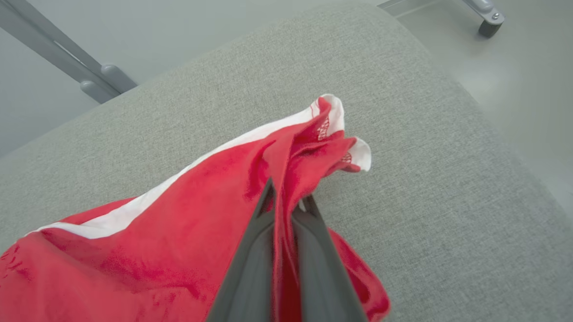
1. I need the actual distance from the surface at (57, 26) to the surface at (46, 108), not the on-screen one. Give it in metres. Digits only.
0.249
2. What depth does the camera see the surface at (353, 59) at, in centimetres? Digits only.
25.1
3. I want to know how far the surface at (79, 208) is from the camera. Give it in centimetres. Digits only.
22.7
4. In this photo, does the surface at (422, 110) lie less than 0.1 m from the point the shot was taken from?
no
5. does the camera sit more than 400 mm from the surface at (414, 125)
no
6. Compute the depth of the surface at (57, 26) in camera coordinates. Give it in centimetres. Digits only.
45.4
